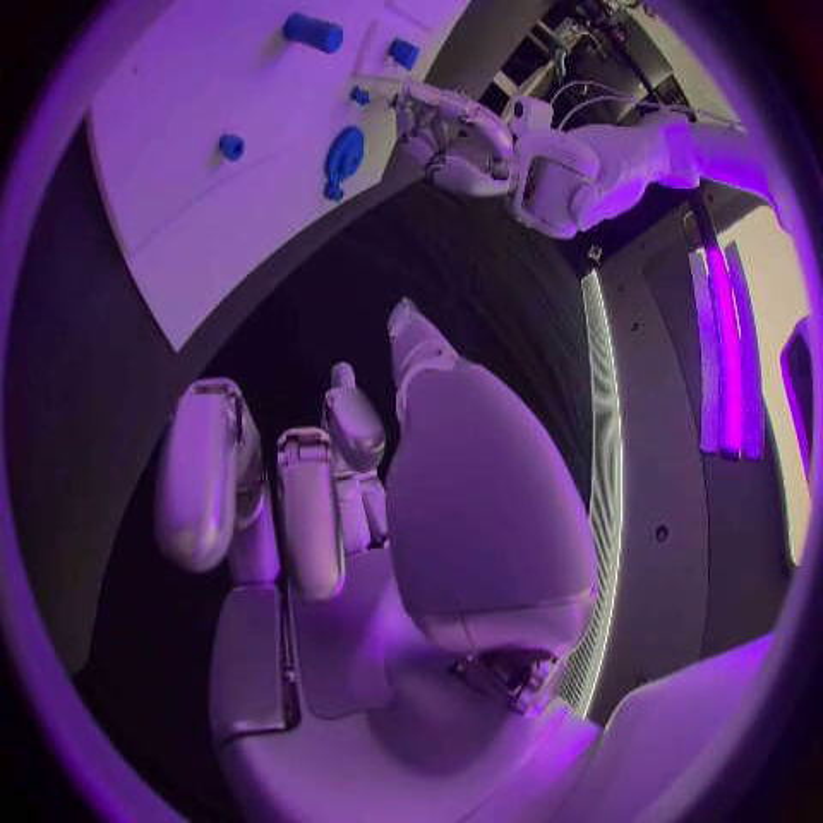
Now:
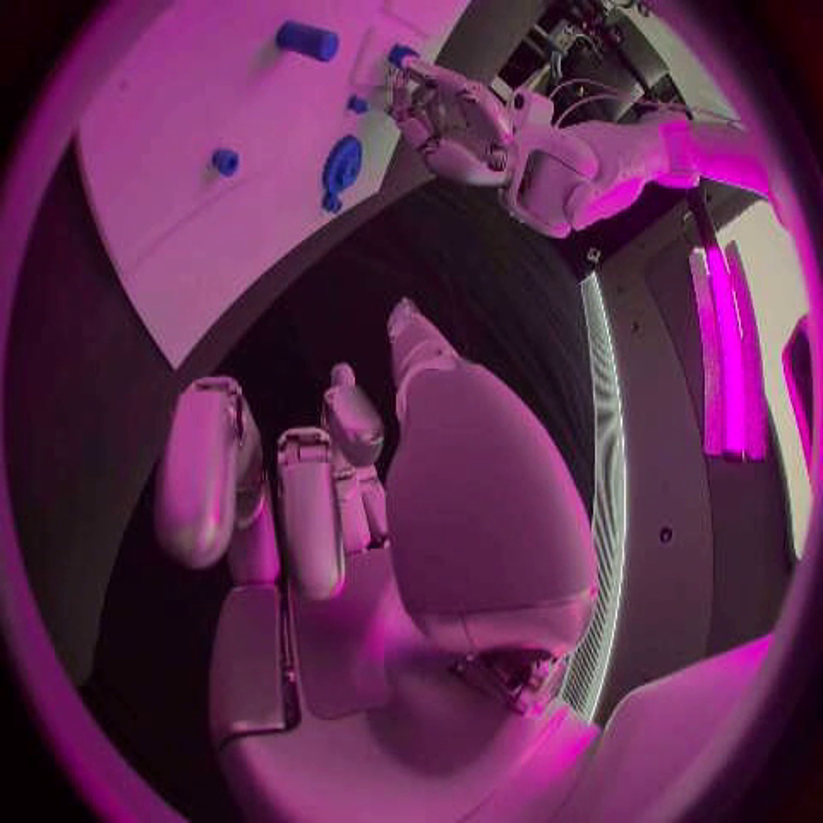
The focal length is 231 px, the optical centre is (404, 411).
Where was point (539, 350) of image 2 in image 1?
[538, 347]
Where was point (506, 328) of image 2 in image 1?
[506, 324]
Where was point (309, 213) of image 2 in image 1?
[311, 201]
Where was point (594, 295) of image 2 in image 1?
[594, 293]
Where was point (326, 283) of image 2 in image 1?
[327, 273]
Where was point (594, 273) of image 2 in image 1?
[594, 271]
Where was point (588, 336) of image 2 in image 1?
[588, 335]
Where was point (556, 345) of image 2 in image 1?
[556, 343]
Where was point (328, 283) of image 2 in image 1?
[329, 273]
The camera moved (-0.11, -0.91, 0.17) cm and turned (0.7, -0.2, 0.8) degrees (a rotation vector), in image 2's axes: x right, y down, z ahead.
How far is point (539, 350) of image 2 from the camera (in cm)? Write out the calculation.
Same point in image 1: (538, 347)
Lens distortion: too large to triangulate
Depth by eye ≈ 108.2 cm
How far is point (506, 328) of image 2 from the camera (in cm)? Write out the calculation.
Same point in image 1: (506, 324)
Lens distortion: too large to triangulate
Depth by eye ≈ 96.0 cm
